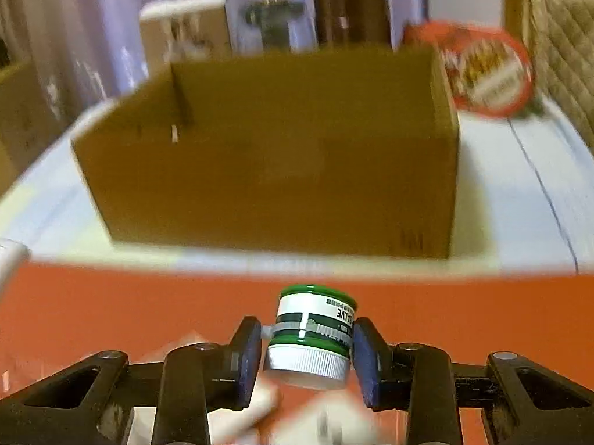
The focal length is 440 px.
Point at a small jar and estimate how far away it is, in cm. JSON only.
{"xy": [308, 350], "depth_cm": 12.2}
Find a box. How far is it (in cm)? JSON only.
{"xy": [331, 150], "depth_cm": 30.5}
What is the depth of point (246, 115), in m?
0.534
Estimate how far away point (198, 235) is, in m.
0.389
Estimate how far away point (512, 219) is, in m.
0.396
